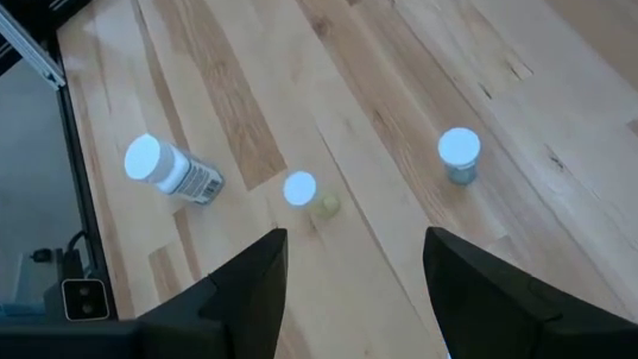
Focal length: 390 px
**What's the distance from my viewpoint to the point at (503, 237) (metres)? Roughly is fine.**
0.29 m

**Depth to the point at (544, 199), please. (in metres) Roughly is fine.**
0.28 m

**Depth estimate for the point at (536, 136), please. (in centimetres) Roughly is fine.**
30 cm

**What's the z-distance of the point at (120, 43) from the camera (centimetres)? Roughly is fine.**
52 cm

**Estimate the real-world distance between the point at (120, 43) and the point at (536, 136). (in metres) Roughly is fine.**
0.51 m

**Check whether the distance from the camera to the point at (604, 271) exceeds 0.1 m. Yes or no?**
Yes

